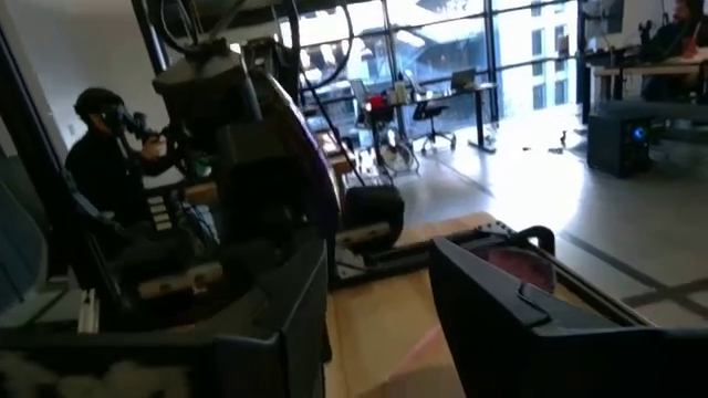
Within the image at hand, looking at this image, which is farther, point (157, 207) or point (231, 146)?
point (157, 207)

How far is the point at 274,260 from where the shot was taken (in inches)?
9.30

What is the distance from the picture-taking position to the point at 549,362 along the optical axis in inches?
2.11

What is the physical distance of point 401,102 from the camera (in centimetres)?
392.2

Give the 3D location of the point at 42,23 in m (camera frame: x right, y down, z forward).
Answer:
(-2.702, -1.501, 3.106)

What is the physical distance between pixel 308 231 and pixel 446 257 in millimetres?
155

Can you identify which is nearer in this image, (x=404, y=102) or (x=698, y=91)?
(x=698, y=91)

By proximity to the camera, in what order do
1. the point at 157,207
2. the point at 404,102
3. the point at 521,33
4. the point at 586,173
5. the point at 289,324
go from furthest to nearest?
the point at 521,33 > the point at 404,102 > the point at 586,173 > the point at 157,207 > the point at 289,324

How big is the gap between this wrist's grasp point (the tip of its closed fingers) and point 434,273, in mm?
16

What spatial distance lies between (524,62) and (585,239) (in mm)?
3032

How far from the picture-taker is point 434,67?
4.35 metres

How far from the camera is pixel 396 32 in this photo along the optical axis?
4194 millimetres

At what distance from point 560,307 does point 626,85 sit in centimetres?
407.8

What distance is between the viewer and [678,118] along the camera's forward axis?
267.5 cm

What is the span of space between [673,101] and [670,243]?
1452 mm

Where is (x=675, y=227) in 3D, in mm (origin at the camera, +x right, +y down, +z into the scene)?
(1953, 191, 2142)

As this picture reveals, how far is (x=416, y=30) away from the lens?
4220 mm

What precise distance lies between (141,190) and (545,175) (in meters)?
3.23

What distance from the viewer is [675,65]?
8.349ft

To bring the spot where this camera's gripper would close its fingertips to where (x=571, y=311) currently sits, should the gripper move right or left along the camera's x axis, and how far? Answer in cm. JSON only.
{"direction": "right", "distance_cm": 2.9}

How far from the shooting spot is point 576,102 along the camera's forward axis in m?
4.55

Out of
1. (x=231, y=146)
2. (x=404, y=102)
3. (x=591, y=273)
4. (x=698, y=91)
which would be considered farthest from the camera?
(x=404, y=102)

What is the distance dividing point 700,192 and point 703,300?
53.10 inches

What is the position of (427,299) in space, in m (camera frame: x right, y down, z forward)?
(0.121, 0.165, 0.571)

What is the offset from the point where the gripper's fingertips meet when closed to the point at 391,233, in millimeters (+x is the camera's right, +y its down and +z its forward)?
(18, 9, 151)

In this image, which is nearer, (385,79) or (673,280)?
(673,280)

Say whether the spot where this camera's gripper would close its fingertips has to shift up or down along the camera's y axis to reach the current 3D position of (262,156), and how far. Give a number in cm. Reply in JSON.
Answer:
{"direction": "up", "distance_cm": 4.4}
